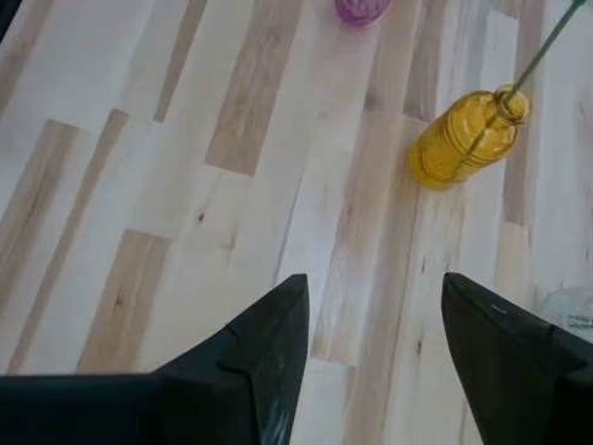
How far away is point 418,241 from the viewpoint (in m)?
0.388

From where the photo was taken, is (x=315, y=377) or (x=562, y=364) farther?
(x=315, y=377)

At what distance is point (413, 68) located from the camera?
432mm

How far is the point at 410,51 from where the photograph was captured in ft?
1.434

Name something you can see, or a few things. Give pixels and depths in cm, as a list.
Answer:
- yellow vase (467,134): 31.7 cm

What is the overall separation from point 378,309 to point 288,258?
97mm

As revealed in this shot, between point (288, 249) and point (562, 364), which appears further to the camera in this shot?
point (288, 249)

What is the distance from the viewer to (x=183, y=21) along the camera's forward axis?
1.302 ft

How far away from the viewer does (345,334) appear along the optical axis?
35.7cm

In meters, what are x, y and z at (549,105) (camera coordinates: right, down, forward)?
(0.309, -0.143, 0.455)

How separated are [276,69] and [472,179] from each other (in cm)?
23.6

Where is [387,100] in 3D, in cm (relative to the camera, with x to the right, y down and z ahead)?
(9.8, -13.0, 41.7)

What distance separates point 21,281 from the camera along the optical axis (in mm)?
326

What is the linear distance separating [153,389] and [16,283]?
0.354 meters

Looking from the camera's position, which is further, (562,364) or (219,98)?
(219,98)

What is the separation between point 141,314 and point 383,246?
220 millimetres

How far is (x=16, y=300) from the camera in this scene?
1.057 feet

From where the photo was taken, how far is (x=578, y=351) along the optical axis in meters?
0.059
